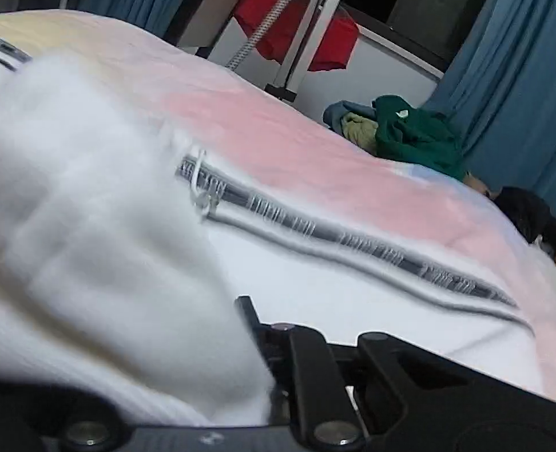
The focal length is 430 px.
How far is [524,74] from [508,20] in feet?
0.684

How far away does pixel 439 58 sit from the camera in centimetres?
160.8

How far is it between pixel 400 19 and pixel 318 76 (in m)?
0.480

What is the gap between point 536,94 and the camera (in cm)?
138.5

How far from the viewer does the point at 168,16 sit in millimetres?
1706

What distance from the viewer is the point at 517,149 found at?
1476 mm

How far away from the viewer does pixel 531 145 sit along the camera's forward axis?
1.457 metres

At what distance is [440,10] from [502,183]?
79.0 centimetres

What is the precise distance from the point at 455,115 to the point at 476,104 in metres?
0.096

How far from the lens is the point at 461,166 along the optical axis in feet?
4.349

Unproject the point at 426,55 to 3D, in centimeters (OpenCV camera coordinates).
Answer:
(63.4, -69.2, 160.3)

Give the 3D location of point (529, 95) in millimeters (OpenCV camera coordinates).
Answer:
(990, -488, 1392)

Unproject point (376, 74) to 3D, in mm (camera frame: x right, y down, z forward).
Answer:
(412, -604, 1626)

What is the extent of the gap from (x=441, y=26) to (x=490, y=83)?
15.84 inches

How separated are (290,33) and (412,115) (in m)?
0.472

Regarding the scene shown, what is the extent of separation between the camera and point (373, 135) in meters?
1.325

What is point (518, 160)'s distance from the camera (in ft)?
4.889

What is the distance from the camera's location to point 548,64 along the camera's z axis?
4.365 ft
